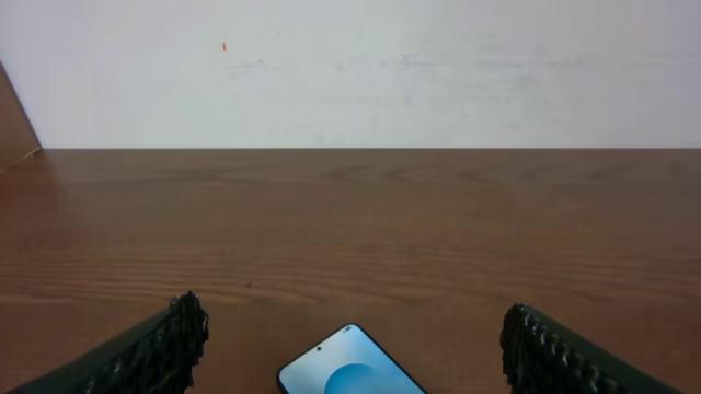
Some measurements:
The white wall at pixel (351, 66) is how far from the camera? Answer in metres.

0.552 m

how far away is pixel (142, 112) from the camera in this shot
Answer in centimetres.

58.8 cm

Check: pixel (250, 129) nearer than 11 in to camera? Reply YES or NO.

NO

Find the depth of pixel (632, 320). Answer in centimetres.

30.5 cm

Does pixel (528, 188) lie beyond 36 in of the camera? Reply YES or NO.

NO

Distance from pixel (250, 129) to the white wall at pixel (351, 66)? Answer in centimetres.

20.0 cm

